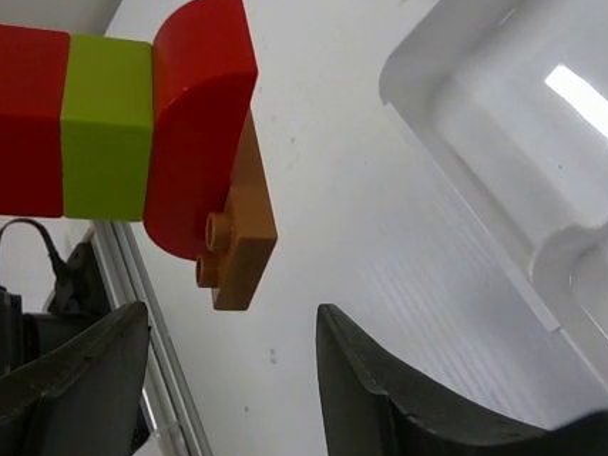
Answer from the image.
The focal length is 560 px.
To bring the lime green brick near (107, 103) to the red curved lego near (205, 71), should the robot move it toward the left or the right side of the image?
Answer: Right.
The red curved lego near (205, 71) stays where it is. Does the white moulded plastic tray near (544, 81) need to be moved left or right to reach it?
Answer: Left.
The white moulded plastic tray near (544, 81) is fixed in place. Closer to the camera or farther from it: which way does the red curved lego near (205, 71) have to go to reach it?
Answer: Farther.
